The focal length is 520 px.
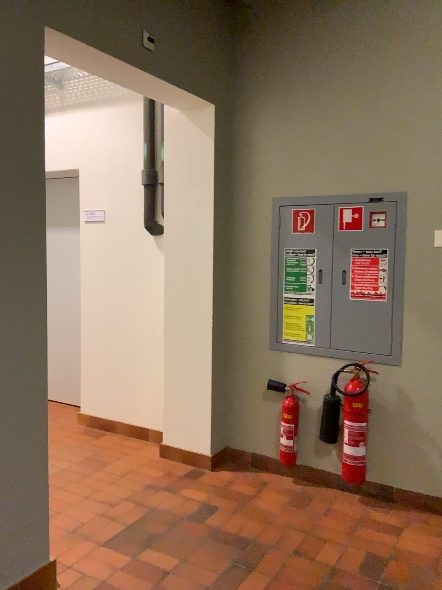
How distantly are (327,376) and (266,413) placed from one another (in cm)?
51

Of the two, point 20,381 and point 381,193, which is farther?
point 381,193

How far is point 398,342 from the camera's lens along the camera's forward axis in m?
2.89

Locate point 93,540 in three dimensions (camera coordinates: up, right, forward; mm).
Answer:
(-1183, -616, 2536)

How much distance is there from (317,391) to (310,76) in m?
1.88

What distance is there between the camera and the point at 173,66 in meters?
2.78

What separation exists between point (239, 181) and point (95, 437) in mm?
2129

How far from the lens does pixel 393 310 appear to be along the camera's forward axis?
2.89m

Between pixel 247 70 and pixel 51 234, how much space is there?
84.2 inches

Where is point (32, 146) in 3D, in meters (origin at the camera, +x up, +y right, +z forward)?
(0.58, -0.74, 2.01)

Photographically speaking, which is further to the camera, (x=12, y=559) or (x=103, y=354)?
(x=103, y=354)

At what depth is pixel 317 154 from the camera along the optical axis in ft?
10.0

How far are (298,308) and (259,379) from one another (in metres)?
0.54

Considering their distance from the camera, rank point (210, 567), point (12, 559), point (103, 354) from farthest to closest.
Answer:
point (103, 354)
point (210, 567)
point (12, 559)

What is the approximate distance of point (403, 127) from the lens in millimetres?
2787

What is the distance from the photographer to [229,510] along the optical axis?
2826 mm

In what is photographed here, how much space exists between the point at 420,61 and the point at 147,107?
1662 millimetres

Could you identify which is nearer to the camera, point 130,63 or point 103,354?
point 130,63

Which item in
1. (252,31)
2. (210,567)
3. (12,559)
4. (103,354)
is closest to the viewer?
(12,559)

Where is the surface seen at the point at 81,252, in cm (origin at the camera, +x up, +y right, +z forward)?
(35, -112, 416)

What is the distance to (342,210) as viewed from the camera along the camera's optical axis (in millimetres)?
3005

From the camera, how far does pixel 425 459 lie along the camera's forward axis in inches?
112

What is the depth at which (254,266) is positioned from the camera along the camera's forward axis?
3324mm
